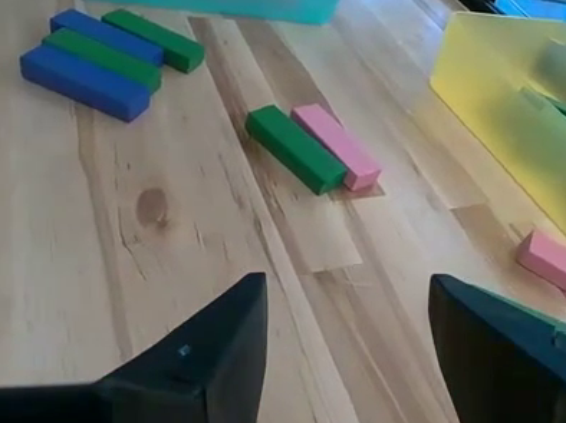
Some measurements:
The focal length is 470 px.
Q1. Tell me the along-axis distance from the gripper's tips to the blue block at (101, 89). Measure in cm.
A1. 20.2

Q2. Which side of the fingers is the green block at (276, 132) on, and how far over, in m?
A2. 0.038 left

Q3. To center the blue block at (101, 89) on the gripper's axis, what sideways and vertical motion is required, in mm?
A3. 145 left, 26 up

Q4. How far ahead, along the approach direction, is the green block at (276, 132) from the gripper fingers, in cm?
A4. 21.6

